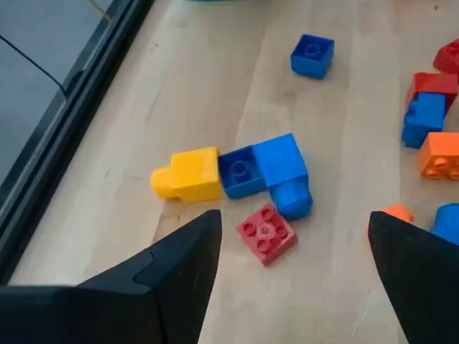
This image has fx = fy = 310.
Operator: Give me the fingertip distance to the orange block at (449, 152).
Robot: approx. 15.9 centimeters
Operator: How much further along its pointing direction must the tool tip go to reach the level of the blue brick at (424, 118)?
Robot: approx. 13.3 centimeters
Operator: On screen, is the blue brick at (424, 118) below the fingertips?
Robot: no
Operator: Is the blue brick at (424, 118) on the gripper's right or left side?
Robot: right
